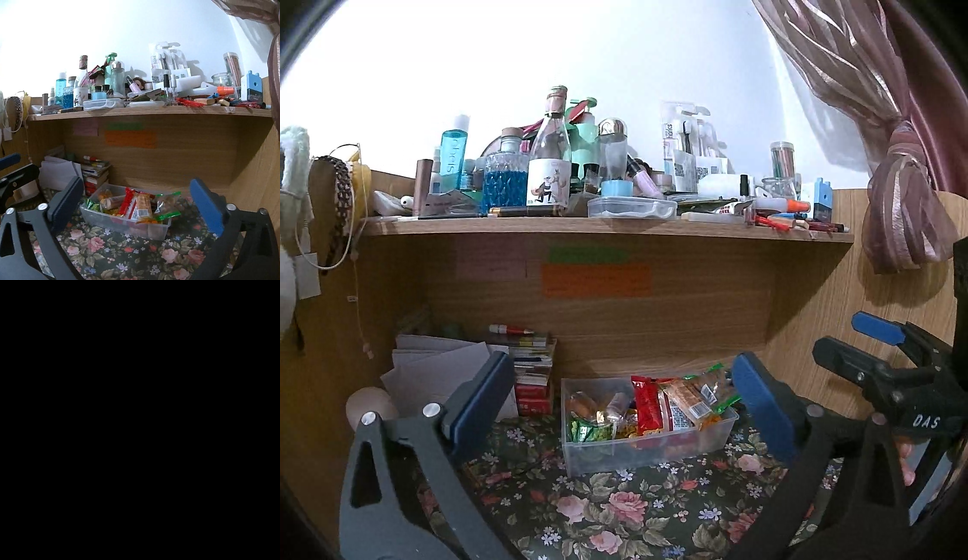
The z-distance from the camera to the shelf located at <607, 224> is 25.9 centimeters.
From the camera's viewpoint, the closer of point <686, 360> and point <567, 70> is point <567, 70>.
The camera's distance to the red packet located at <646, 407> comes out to 34.9 centimeters.
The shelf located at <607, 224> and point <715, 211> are 13.3 centimeters apart.
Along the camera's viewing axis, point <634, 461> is 30.9 centimeters out.
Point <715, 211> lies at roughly 29.5 centimeters from the camera.
